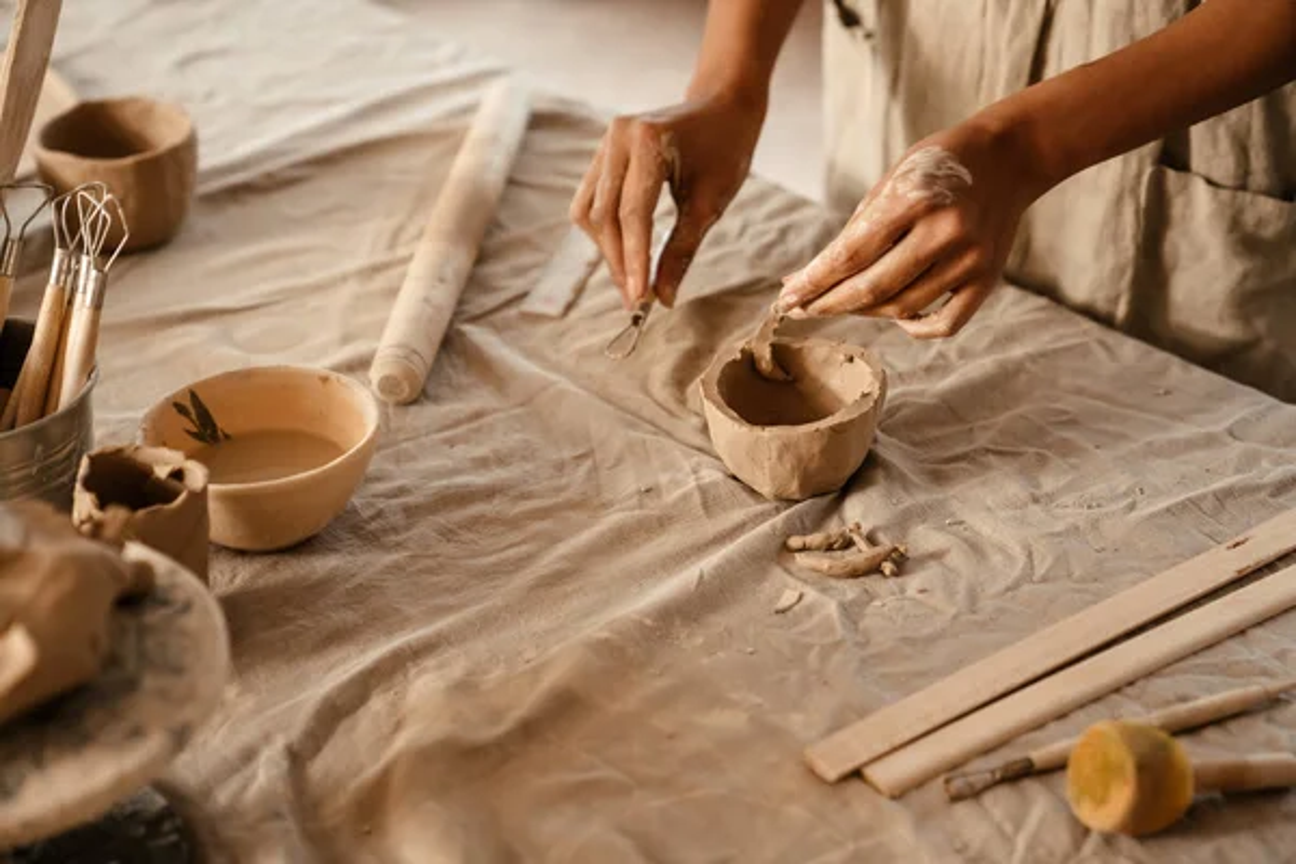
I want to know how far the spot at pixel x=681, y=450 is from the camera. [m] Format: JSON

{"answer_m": 1.28}

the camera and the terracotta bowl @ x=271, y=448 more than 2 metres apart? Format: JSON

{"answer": false}

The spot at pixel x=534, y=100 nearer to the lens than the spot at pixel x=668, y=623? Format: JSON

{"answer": false}

